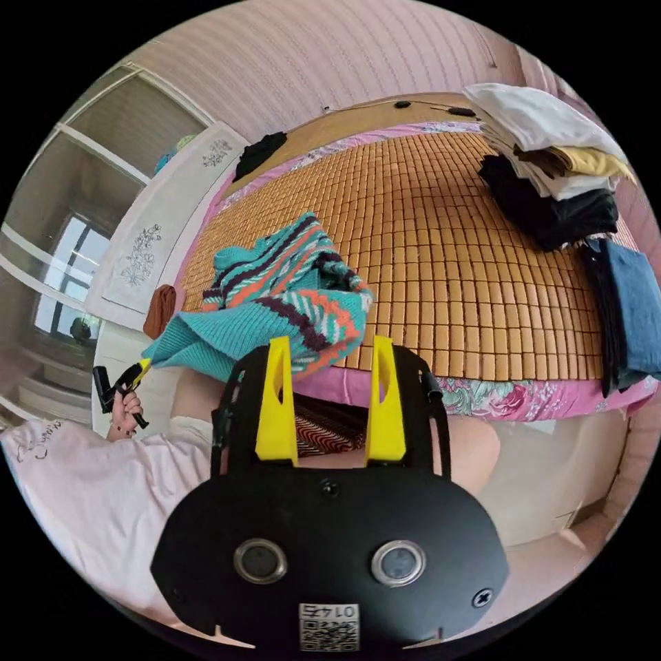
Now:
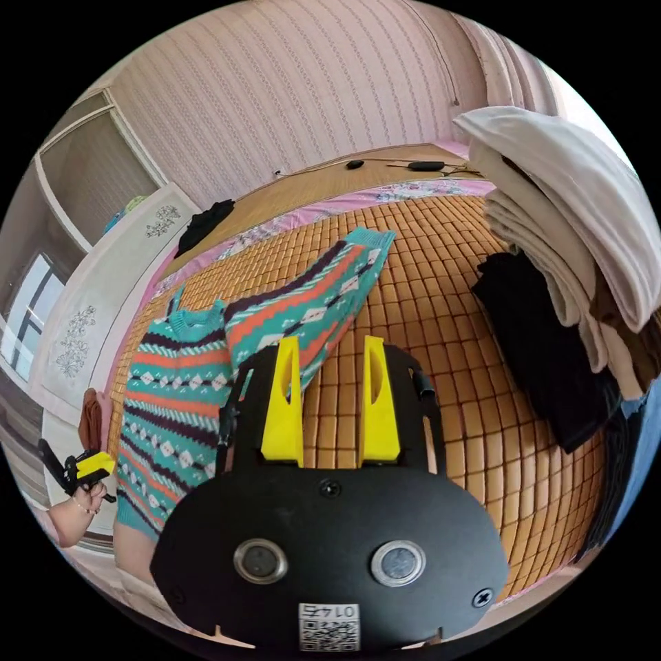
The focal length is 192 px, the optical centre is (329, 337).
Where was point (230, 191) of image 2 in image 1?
[279, 125]
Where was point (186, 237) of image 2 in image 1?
[243, 164]
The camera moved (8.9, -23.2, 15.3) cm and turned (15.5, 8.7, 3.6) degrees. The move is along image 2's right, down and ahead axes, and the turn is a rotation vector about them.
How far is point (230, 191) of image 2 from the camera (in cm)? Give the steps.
In image 1: (279, 125)
Lens distortion: too large to triangulate
Depth by eye ≈ 111.5 cm
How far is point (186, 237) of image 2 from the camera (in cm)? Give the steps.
In image 1: (243, 164)
Lens distortion: too large to triangulate
Depth by eye ≈ 97.7 cm
